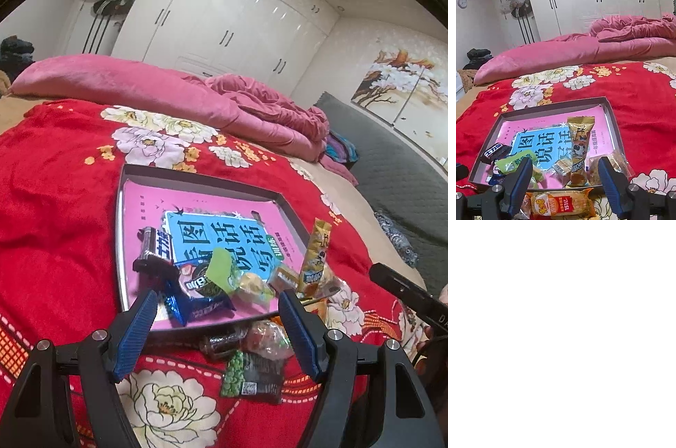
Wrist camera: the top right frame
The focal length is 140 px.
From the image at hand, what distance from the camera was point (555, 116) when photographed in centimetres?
37.3

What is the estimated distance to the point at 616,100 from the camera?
1.191ft

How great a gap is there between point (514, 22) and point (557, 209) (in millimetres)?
3642

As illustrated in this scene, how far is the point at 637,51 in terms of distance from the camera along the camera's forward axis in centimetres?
64.1

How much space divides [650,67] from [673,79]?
0.115 m

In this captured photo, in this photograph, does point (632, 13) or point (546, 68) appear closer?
point (546, 68)

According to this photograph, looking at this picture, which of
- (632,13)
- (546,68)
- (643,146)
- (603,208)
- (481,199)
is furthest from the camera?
(632,13)

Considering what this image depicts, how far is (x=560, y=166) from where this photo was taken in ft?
0.733

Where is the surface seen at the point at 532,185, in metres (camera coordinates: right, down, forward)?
(-0.055, 0.123, 0.206)

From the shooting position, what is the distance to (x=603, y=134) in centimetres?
29.0

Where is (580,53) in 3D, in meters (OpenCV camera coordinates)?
(0.072, -0.279, 0.665)

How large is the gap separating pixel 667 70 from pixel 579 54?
16.05 inches

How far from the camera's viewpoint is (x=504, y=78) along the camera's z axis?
732mm

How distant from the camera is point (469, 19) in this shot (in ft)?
5.755

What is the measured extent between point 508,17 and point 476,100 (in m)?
3.195

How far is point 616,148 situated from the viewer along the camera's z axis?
0.248 meters

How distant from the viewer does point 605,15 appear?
2.089 meters

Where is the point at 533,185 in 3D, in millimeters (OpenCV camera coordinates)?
(-53, 124, 206)

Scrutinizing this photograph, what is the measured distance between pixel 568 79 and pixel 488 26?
289.1 cm

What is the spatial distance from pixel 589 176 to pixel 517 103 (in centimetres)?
36.0

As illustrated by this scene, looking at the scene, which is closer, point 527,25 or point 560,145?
point 560,145

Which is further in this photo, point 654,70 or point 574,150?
point 654,70

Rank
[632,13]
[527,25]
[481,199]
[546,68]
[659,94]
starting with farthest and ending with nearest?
[527,25]
[632,13]
[546,68]
[659,94]
[481,199]
